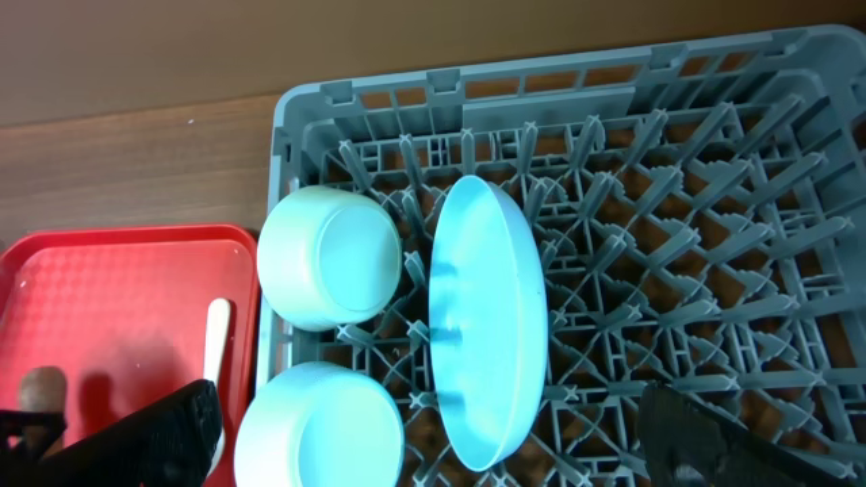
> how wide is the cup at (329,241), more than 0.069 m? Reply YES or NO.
YES.
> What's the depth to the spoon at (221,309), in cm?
42.4 cm.
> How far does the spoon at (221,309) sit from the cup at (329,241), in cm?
18.9 cm.
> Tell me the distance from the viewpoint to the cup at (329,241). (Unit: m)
0.306 m.
